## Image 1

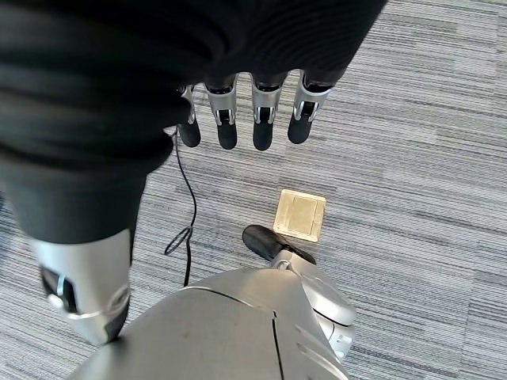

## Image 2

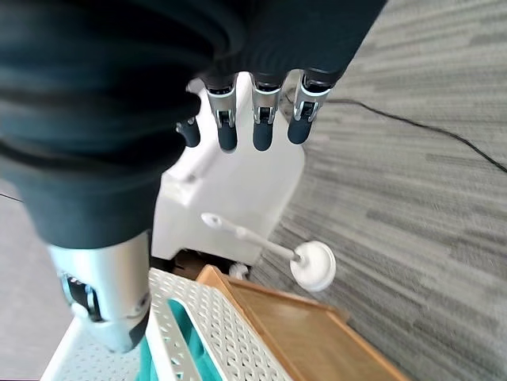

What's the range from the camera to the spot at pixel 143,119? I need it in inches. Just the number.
1.9
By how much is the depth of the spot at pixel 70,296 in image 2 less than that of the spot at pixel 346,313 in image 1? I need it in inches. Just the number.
13.3
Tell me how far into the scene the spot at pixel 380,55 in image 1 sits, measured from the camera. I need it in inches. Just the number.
24.1
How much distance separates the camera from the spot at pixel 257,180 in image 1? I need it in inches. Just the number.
24.1
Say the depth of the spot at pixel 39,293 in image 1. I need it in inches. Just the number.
25.2
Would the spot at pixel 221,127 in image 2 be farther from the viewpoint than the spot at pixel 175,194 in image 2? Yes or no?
No.
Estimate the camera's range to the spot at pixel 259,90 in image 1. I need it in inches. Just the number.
5.4
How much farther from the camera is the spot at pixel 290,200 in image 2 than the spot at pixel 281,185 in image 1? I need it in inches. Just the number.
9.4
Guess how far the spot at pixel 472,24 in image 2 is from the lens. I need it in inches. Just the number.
26.1
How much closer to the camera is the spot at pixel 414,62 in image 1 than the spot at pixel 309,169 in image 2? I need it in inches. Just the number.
10.8
